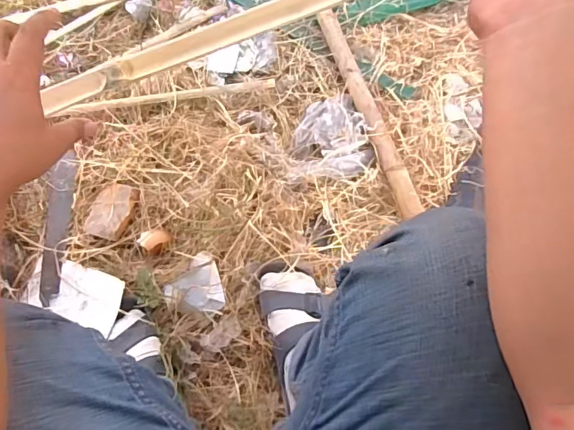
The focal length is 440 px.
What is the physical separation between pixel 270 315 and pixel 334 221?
0.189m

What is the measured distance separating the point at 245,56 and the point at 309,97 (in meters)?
0.165

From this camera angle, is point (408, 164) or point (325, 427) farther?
point (408, 164)

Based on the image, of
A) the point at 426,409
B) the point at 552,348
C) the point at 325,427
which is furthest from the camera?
the point at 325,427

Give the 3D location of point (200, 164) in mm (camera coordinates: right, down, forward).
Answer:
(-159, -92, 776)

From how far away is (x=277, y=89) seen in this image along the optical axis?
2.808 feet

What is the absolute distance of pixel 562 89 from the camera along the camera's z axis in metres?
0.282

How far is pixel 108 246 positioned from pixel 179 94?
0.314m

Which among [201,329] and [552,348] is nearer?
[552,348]

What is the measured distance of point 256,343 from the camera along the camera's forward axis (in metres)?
0.716

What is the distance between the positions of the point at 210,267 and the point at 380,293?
1.320 ft

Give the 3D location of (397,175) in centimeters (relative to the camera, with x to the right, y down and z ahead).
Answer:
(18.0, -6.9, 77.3)

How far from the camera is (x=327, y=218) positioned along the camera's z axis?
0.766 metres

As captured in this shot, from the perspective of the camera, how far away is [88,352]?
1.166 ft

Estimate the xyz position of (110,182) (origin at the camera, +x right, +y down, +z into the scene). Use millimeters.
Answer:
(-326, -59, 766)

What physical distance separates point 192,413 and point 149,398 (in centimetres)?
33.9

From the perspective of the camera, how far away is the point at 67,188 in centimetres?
74.3

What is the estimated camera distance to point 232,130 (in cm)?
80.9

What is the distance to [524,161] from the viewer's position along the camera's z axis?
0.290m

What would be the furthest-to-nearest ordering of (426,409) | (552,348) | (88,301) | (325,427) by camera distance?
(88,301), (325,427), (426,409), (552,348)

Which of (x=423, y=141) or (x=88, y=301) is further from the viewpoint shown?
(x=423, y=141)

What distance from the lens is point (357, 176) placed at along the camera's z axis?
2.605ft

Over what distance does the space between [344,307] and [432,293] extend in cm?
7.9
